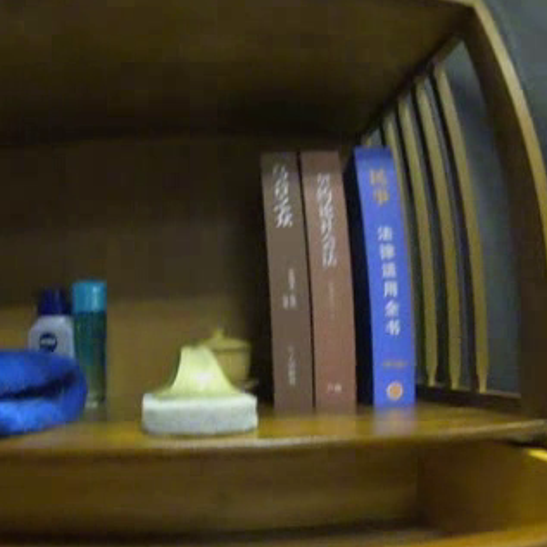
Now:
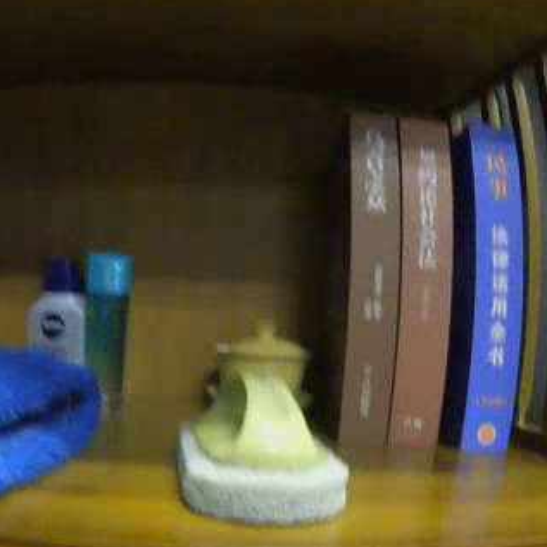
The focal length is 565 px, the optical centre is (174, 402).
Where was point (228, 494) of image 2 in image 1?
[169, 416]
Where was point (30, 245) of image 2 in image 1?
[25, 281]
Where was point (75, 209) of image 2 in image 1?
[58, 248]
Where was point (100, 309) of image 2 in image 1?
[85, 326]
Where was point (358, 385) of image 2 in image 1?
[284, 361]
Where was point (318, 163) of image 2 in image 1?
[247, 194]
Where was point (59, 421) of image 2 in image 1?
[58, 396]
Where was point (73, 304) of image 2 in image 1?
[63, 324]
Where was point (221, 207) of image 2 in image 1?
[175, 238]
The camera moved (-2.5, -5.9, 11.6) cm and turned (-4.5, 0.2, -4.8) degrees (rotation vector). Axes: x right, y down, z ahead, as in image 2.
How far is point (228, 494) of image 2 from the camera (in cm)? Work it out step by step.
Match in image 1: (169, 416)
Lens distortion: too large to triangulate
Depth ≈ 22.6 cm
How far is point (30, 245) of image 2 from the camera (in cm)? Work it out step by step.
Match in image 1: (25, 281)
Lens distortion: too large to triangulate
Depth ≈ 52.1 cm
